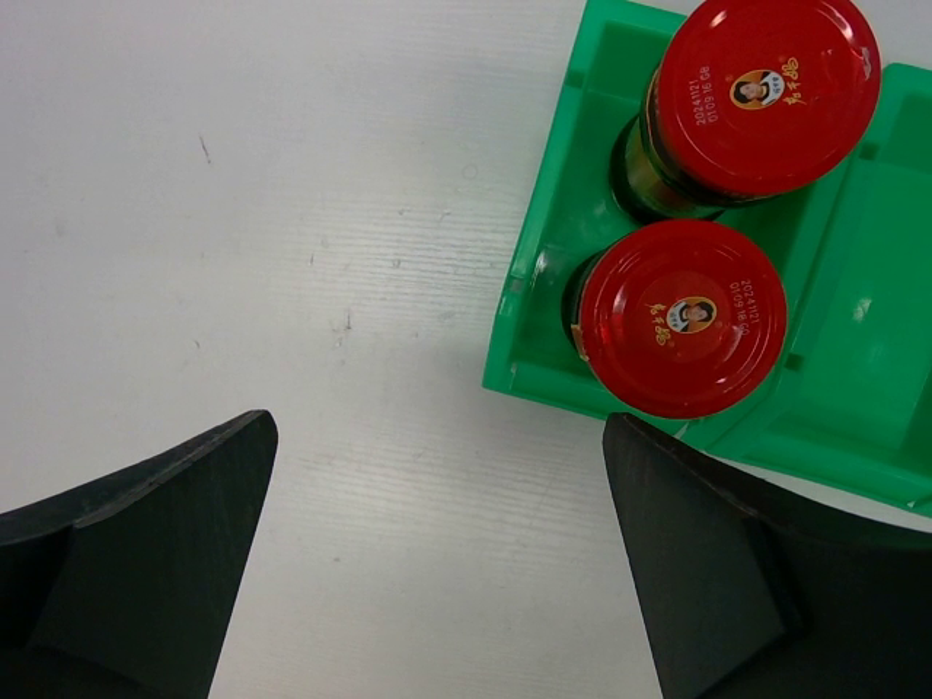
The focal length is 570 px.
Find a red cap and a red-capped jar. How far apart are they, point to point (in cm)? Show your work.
Red cap: pixel (685, 302), depth ≈ 18.3 cm
Red-capped jar: pixel (765, 88), depth ≈ 17.3 cm
Offset across the image ≈ 6.9 cm
Depth offset = 18.3 − 17.3 = 1.0 cm
Straight-line distance = √(offset across the image² + depth offset²) = √(6.9² + 1.0²) = 7.0 cm
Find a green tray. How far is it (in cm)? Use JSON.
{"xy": [839, 415], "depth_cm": 30.8}
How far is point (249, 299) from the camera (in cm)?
34.1
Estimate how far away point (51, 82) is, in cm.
34.1
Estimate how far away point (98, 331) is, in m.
0.35
